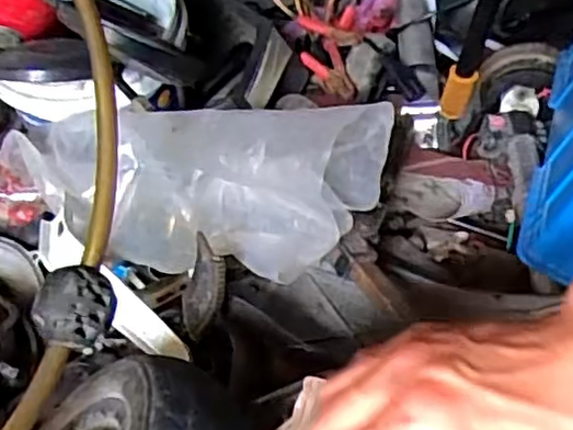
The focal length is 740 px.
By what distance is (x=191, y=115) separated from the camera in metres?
0.54

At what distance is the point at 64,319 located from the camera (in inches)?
15.19

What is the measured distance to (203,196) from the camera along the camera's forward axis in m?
0.58

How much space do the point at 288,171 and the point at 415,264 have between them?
8.88 inches

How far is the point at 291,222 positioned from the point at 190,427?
201 millimetres

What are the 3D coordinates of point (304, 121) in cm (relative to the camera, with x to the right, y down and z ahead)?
(1.1, -6.1, 48.0)

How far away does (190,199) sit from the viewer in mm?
586

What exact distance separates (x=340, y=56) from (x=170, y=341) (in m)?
0.39

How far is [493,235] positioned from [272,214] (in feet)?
0.91

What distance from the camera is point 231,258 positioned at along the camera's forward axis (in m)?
0.52

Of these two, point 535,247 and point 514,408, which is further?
point 535,247

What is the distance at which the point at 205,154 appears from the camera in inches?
20.26

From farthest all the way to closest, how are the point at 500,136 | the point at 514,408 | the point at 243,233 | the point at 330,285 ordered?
the point at 500,136, the point at 330,285, the point at 243,233, the point at 514,408

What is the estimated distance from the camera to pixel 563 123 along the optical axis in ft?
2.37

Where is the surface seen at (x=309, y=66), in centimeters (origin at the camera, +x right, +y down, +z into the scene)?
(2.5, -16.2, 80.9)

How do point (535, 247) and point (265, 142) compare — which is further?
point (535, 247)

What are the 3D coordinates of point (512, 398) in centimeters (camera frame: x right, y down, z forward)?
(9.0, 7.4, 29.5)

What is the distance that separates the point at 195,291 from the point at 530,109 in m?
0.41

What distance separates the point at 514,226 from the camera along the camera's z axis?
2.283 feet

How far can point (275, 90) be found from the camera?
0.79 metres

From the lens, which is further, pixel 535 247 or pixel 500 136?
pixel 500 136

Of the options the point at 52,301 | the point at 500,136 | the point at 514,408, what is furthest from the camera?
the point at 500,136
